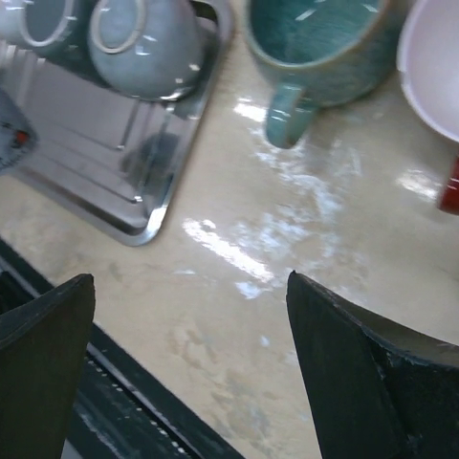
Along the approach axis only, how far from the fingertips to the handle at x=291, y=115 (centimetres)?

14.3 cm.

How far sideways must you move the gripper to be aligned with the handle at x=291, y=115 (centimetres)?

Right by 6.7 cm.

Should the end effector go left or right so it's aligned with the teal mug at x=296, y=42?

Right.

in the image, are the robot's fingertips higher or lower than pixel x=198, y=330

Higher.

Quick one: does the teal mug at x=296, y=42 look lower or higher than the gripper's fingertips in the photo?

Higher.

